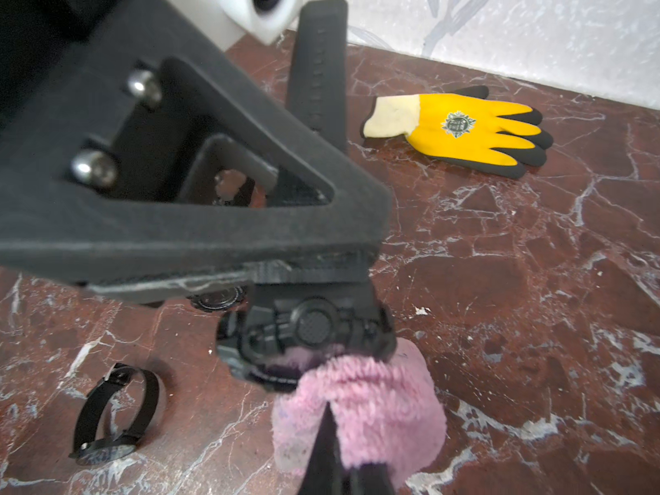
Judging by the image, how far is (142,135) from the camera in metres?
0.067

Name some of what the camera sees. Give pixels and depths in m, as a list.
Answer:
- pink fluffy cloth (368,407): 0.072 m
- black watch (107,452): 0.247 m

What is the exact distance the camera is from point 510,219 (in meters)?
0.322

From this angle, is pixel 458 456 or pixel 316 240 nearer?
pixel 316 240

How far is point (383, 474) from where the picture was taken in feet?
0.201

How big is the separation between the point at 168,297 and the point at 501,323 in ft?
0.978

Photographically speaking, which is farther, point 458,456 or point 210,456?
point 210,456

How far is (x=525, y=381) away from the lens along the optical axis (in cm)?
24.9

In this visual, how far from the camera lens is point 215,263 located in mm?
66

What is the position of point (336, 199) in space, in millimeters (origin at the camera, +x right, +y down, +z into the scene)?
(2, -11, 71)

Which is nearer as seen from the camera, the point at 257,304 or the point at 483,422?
the point at 257,304

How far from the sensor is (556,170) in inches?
13.57

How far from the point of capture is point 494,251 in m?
0.308

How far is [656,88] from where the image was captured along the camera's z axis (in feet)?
1.249

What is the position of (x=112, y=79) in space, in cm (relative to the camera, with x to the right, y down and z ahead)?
(-4.7, -3.4, 6.3)

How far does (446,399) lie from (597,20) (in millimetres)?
505

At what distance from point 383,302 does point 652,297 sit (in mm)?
273
